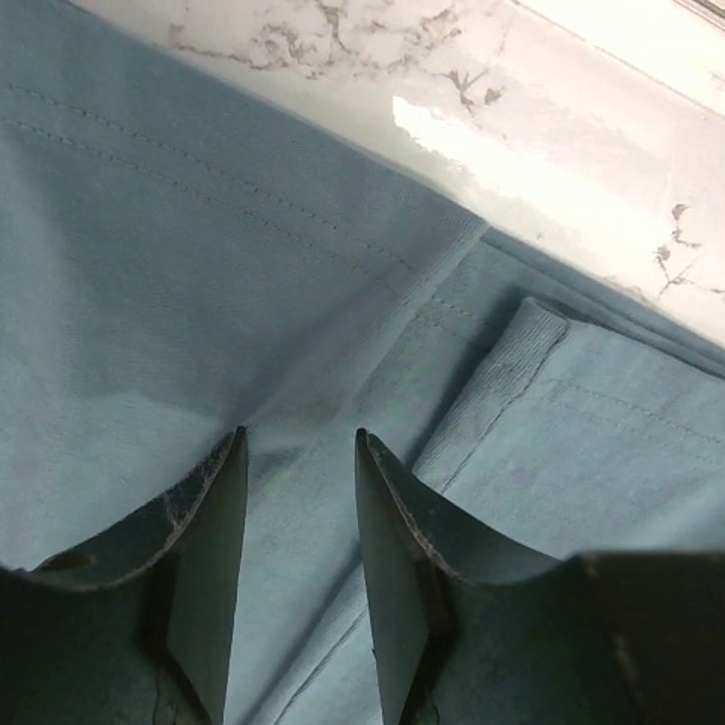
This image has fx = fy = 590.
> Would the hem seen at x=204, y=197 be on the left or right hand side of a person facing the camera head-on?
right
> Which way must the camera pan, right or left, for the hem seen at x=204, y=197 to leave the frame without ever passing the middle?
right
